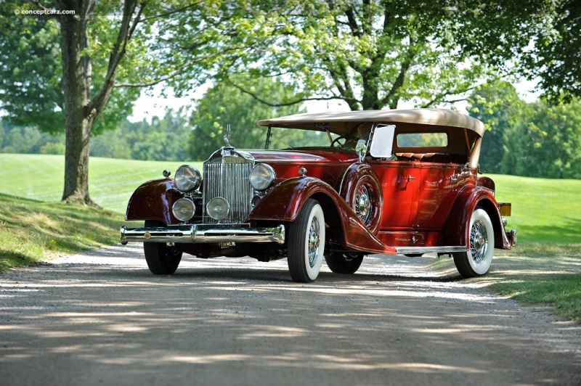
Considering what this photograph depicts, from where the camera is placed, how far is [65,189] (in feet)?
131

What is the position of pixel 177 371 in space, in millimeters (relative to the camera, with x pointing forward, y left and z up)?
(7592, 611, -968)

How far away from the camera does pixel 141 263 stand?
70.6 ft

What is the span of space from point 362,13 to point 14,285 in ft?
114

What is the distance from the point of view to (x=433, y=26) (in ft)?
101

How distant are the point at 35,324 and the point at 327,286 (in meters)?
6.16

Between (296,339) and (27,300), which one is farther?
(27,300)

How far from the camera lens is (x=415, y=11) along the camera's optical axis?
28472mm

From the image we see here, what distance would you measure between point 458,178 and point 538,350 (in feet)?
34.2

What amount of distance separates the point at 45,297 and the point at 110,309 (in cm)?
150

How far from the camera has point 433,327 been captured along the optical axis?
10845mm

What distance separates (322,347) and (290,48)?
3359 cm

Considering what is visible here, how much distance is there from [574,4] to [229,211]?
355 inches

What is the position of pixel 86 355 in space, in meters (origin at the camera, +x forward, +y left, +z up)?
(8.22, 1.19, -0.96)

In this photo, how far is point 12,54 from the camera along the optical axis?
7975cm

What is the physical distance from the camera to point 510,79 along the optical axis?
5352 centimetres

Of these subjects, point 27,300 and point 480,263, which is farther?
point 480,263

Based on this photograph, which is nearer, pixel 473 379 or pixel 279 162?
pixel 473 379

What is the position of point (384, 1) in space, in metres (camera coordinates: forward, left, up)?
(29.60, -1.98, 4.04)

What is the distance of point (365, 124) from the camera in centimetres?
1857

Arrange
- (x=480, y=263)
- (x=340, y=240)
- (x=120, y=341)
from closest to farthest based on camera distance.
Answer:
(x=120, y=341) → (x=340, y=240) → (x=480, y=263)

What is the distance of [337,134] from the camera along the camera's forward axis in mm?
19517

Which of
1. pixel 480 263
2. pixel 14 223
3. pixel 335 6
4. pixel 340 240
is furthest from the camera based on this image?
pixel 335 6
